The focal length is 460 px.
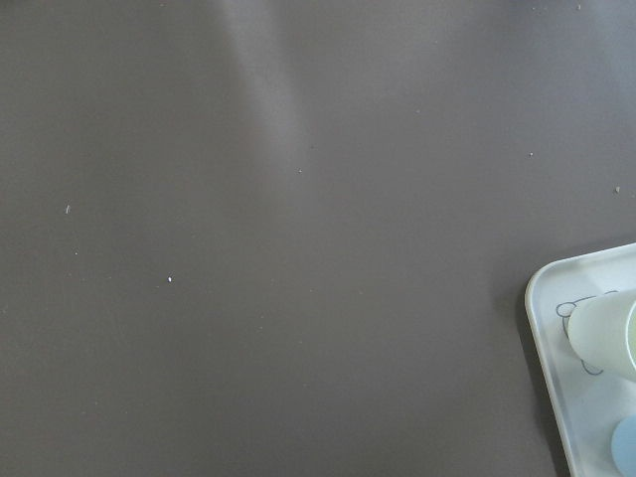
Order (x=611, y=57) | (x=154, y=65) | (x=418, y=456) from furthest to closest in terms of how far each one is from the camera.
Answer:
1. (x=611, y=57)
2. (x=154, y=65)
3. (x=418, y=456)

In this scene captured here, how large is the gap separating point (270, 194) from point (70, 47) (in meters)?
0.21

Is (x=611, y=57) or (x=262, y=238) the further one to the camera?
(x=611, y=57)

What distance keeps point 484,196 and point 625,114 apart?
0.516 feet

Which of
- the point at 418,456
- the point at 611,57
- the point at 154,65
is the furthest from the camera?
the point at 611,57

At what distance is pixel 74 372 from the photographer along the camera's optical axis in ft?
1.16

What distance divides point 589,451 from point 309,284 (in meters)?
0.26

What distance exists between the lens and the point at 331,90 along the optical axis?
0.40 m

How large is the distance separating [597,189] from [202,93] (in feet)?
1.16

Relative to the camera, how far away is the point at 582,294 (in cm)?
38.9

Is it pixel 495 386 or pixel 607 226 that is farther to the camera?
pixel 607 226

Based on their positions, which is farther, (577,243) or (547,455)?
(577,243)

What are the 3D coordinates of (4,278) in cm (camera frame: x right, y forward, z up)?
(-24.5, 36.0, -2.9)

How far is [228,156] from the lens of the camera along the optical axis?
38.6cm

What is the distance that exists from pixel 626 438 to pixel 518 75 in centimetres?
31.6

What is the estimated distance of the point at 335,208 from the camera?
386 mm

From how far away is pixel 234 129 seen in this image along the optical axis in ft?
1.28

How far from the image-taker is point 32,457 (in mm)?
344

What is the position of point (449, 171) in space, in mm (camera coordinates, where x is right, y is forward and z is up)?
(113, 397, 60)

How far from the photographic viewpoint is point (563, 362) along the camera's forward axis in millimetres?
380

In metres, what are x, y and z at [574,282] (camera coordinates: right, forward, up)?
(0.216, 0.390, -0.035)

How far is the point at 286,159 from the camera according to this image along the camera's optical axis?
1.275ft

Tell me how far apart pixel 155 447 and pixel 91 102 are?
11.09 inches
